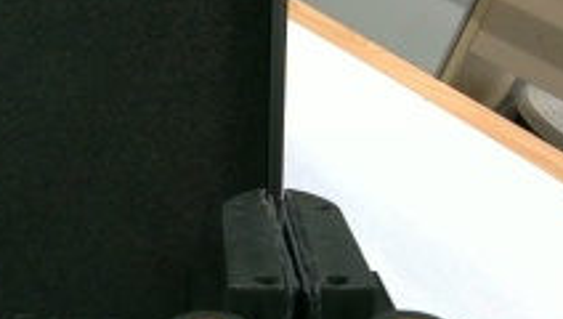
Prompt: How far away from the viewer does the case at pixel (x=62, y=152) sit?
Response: roughly 13.4 cm

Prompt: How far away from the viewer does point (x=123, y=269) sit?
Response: roughly 12.6 cm

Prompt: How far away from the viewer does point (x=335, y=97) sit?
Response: roughly 39.7 cm

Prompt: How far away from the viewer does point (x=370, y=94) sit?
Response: roughly 41.5 cm

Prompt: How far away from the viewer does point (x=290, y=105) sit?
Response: roughly 37.2 cm

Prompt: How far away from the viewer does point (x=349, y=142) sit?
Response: roughly 35.4 cm

